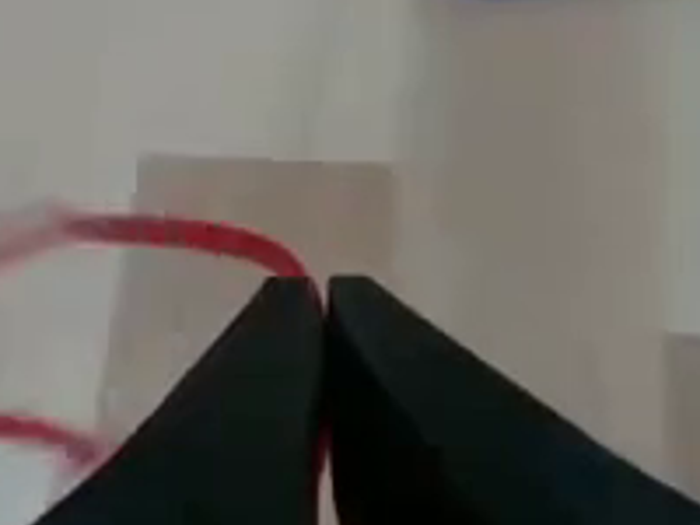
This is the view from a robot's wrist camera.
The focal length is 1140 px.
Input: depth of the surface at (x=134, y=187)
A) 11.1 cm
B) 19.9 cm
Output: B
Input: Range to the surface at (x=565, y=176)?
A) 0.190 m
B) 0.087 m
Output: A
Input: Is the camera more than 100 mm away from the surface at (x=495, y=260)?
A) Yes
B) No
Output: A
